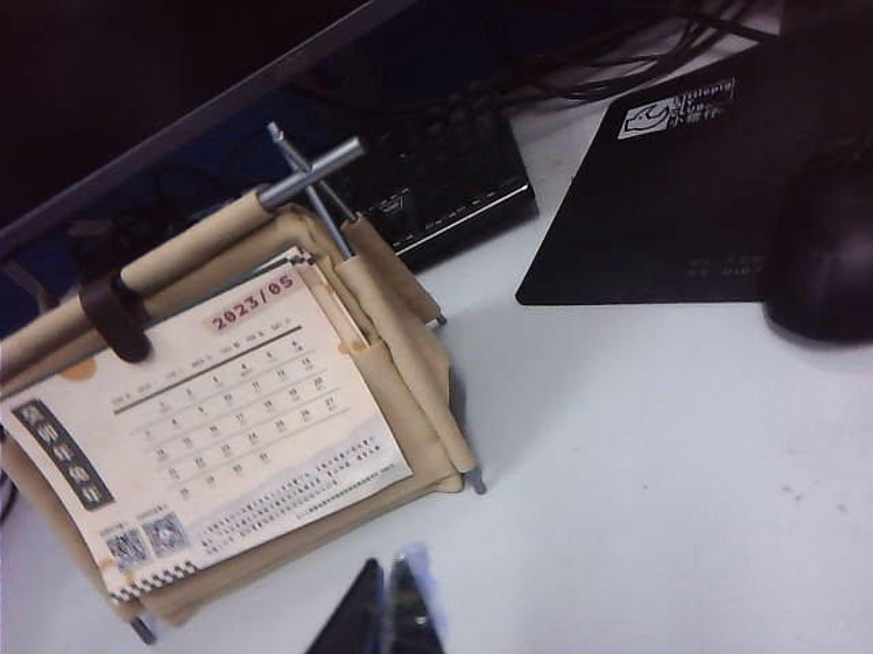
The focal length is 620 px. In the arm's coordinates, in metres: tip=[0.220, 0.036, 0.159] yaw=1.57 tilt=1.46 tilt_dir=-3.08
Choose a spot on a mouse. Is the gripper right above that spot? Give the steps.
Mouse: pixel (827, 259)
Where the gripper would land: below the image
Gap right in the image ≈ 0.115 m
Gap up in the image ≈ 0.157 m
Image right, in the arm's axes = (cos(yaw), sin(yaw)) = (cos(1.57), sin(1.57)) = (0.001, 1.000)
Image up, in the arm's axes = (-sin(yaw), cos(yaw)) = (-1.000, 0.001)
Move = gap right · image right + gap up · image up = 0.115 · (0.001, 1.000) + 0.157 · (-1.000, 0.001) = (-0.157, 0.115) m
Goal = tip + move = (0.220, 0.036) + (-0.157, 0.115) = (0.063, 0.151) m
Distance to move = √((-0.157)² + 0.115²) = 0.195 m
Lined up (within 0.02 m)? 0.195 ≥ 0.02, so no
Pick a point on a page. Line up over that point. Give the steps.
Page: pixel (231, 436)
Where the gripper would land: below the image
Gap right in the image ≈ -0.137 m
Gap up in the image ≈ 0.132 m
Image right, in the arm's axes = (cos(yaw), sin(yaw)) = (cos(1.57), sin(1.57)) = (0.001, 1.000)
Image up, in the arm's axes = (-sin(yaw), cos(yaw)) = (-1.000, 0.001)
Move = gap right · image right + gap up · image up = -0.137 · (0.001, 1.000) + 0.132 · (-1.000, 0.001) = (-0.132, -0.137) m
Goal = tip + move = (0.220, 0.036) + (-0.132, -0.137) = (0.088, -0.101) m
Distance to move = √((-0.132)² + (-0.137)²) = 0.190 m
Lined up before moving (within 0.02 m)? 0.190 ≥ 0.02, so no
